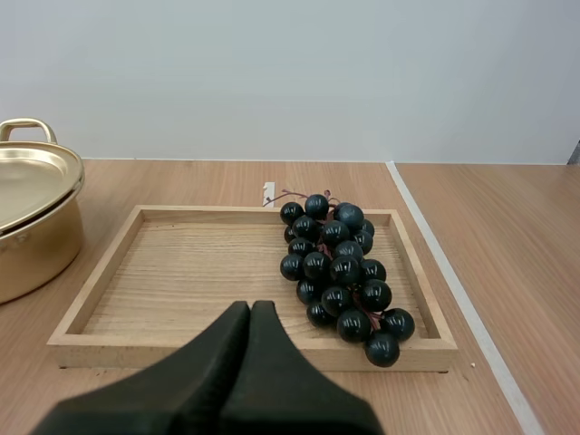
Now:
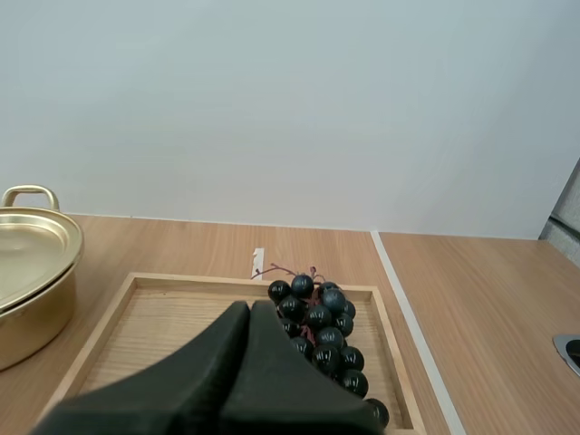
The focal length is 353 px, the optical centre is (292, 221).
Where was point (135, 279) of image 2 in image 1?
[142, 211]
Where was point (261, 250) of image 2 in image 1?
[271, 184]
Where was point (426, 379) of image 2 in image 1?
[451, 296]
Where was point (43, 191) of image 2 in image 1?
[39, 124]
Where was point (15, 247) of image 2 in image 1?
[13, 177]
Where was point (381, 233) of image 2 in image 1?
[396, 164]
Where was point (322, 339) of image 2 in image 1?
[340, 253]
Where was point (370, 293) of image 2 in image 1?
[388, 216]
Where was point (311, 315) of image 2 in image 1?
[327, 231]
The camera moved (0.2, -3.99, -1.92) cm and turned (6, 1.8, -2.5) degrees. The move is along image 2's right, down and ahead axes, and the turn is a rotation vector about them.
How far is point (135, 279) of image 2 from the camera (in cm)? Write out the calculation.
Match in image 1: (142, 211)
Lens distortion: small
Without the rotation = (142, 211) rotated by (-6, -1.8, 2.5) degrees = (128, 241)
Disparity in y = 241 - 279 = -38 px
Pixels from centre = 241 - 221 = 20 px
Depth = (focal length * move down - pixels from centre * move ahead) / disparity = (353 * (-3.99) - 20 * (-1.92)) / (-38) = (-1408.47 - (-38.4)) / (-38) = -1370.07 / (-38) = 36.1 cm
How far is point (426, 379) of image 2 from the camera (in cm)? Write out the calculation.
Match in image 1: (451, 296)
Lens distortion: small
Without the rotation = (451, 296) rotated by (-6, -1.8, 2.5) degrees = (438, 341)
Disparity in y = 341 - 379 = -38 px
Pixels from centre = 341 - 221 = 120 px
Depth = (focal length * move down - pixels from centre * move ahead) / disparity = (353 * (-3.99) - 120 * (-1.92)) / (-38) = (-1408.47 - (-230.4)) / (-38) = -1178.07 / (-38) = 31.0 cm
